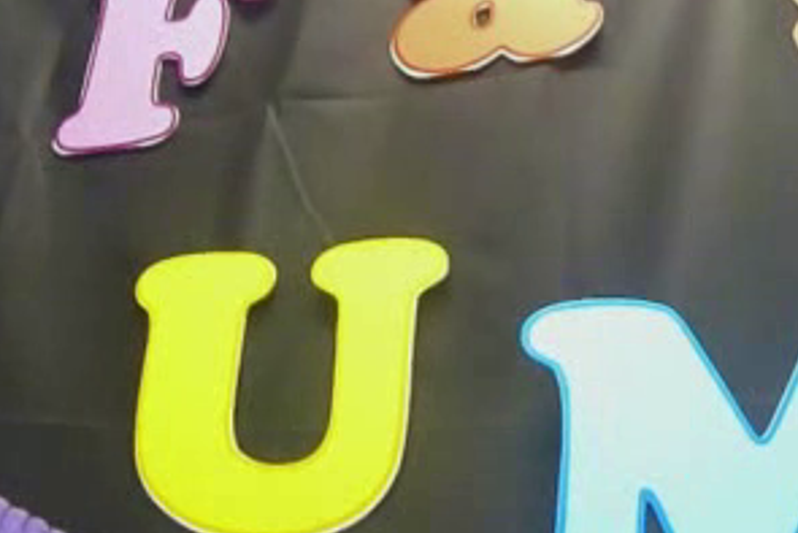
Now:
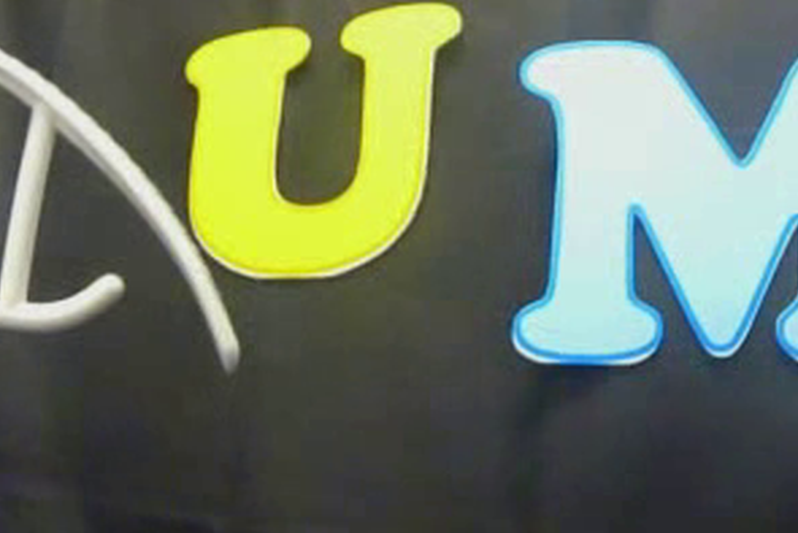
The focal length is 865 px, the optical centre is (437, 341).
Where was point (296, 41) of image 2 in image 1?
[260, 271]
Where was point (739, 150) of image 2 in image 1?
[758, 424]
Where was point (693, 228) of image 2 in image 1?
[709, 512]
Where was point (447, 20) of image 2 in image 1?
[432, 259]
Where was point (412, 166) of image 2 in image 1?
[391, 426]
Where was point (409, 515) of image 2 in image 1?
out of view
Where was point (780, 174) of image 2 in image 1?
out of view
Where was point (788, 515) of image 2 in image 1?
out of view
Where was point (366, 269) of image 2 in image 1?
out of view
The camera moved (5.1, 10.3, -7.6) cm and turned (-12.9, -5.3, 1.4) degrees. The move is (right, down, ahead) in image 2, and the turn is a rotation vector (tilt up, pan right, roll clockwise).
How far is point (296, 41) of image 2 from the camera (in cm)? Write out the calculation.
Match in image 1: (260, 271)
Lens distortion: too large to triangulate
Depth by eye ~ 89.3 cm
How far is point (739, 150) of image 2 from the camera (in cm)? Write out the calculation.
Match in image 1: (758, 424)
Lens distortion: too large to triangulate
Depth by eye ~ 71.1 cm
